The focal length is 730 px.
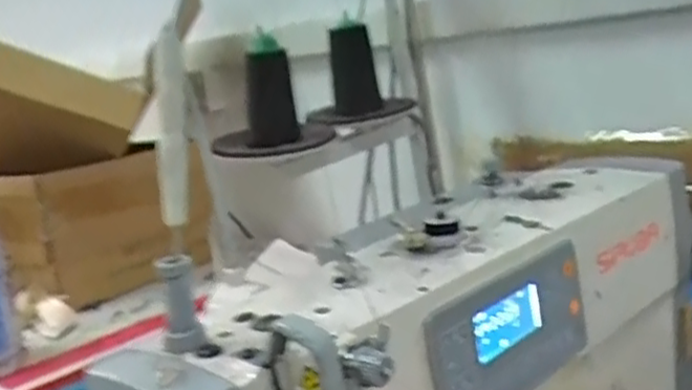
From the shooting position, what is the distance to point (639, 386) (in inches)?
20.98

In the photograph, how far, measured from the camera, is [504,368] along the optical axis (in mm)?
395

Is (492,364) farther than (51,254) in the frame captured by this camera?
No

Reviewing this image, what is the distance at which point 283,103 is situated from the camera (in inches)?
28.53

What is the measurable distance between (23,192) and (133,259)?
0.200 meters

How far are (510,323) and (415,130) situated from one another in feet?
1.660

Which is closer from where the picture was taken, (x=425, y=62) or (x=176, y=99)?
(x=176, y=99)

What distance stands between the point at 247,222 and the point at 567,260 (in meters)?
1.128

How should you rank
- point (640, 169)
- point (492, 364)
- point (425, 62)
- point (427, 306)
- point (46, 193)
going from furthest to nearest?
point (425, 62) → point (46, 193) → point (640, 169) → point (492, 364) → point (427, 306)

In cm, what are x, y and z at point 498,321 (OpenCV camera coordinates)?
(8.3, 6.9, 40.1)

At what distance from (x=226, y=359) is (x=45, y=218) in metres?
0.910

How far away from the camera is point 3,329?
92.8cm

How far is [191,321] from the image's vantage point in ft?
1.036

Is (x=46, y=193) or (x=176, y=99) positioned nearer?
(x=176, y=99)

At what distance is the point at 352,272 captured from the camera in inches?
14.73

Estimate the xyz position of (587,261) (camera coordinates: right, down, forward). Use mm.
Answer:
(154, 42, 468)

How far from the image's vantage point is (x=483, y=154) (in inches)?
44.13

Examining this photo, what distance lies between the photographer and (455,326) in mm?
369

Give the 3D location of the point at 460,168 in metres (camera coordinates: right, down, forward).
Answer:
(0.184, -0.043, 1.174)

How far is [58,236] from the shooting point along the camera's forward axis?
44.24 inches

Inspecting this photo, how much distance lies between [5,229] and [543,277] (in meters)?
0.999

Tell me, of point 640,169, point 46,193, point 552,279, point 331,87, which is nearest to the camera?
point 552,279

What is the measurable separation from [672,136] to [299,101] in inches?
17.48
